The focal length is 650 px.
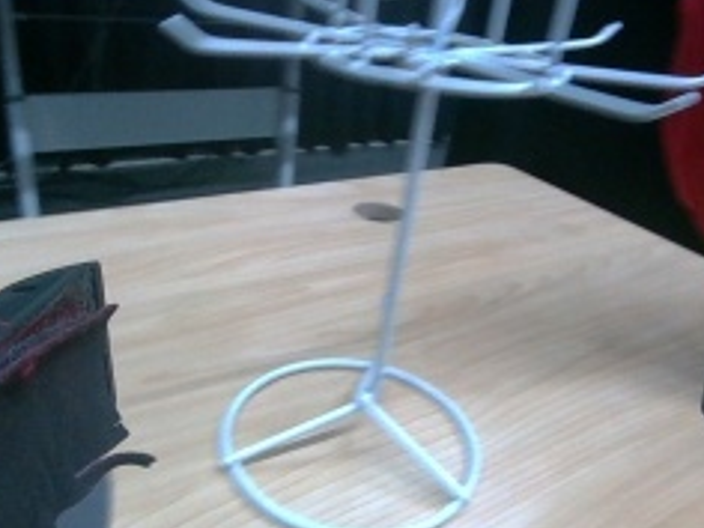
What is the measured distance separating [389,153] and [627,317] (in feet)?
7.607

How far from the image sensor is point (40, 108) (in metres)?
1.646

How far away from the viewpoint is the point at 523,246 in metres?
0.605

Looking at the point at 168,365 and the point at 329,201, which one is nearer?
the point at 168,365

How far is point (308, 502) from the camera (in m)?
0.309

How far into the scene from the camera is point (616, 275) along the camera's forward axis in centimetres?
57.0

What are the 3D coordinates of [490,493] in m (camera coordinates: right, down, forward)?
(0.070, 0.116, 0.326)

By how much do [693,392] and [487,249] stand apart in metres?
0.218

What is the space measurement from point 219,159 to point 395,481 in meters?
2.247

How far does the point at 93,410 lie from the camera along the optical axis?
0.281 ft

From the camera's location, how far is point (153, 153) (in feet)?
7.756

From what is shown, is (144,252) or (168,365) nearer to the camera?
(168,365)

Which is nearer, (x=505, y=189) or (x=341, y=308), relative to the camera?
(x=341, y=308)

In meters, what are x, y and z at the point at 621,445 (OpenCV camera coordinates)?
(0.155, 0.104, 0.370)

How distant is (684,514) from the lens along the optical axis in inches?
12.87

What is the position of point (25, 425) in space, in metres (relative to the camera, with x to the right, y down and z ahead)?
(-0.036, 0.018, 0.071)

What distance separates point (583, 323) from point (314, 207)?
27.4 cm

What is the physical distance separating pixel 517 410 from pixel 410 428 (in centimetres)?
7.1

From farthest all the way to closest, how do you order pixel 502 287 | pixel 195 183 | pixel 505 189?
pixel 195 183
pixel 505 189
pixel 502 287

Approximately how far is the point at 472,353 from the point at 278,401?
0.141 metres

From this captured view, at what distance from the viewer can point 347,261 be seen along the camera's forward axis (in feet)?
1.771

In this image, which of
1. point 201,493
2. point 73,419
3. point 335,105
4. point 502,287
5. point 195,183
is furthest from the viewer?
point 335,105

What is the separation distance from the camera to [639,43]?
5.044ft
